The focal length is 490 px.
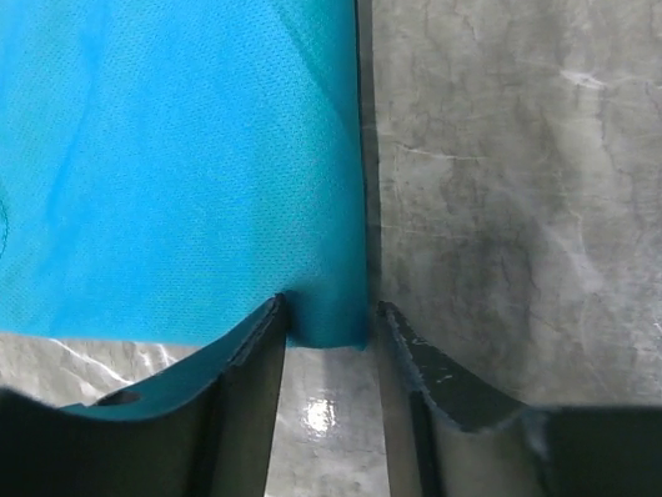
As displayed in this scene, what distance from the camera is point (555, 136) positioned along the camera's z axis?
0.13 m

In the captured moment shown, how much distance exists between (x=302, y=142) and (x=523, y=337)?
3.33 inches

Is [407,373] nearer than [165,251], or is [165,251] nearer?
[407,373]

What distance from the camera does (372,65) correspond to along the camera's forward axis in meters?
0.15

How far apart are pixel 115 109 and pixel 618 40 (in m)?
0.16

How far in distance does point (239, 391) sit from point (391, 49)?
111mm

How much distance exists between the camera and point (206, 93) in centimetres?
16.0

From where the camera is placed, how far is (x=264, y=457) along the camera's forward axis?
0.12m

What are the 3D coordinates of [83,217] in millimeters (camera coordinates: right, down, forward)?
(-95, -12, 190)

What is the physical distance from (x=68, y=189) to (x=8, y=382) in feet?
0.39

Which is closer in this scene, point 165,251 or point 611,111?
point 611,111

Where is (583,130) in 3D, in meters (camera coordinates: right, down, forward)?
(0.067, -0.031, 0.126)

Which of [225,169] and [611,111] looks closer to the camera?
[611,111]

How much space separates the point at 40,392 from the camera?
0.770 feet

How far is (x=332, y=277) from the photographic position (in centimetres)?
14.6

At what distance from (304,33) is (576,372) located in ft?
0.40

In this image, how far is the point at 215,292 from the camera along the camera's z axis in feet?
0.54

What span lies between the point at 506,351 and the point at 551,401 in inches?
0.70

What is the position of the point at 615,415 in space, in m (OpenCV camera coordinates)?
(0.019, 0.011, 0.032)

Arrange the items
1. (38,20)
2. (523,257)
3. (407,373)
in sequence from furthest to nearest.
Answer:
(38,20)
(523,257)
(407,373)

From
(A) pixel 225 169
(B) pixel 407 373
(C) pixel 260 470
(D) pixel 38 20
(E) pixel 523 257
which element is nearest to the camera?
(B) pixel 407 373

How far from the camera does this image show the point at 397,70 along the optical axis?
0.15 m

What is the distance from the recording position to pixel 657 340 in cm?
12.0
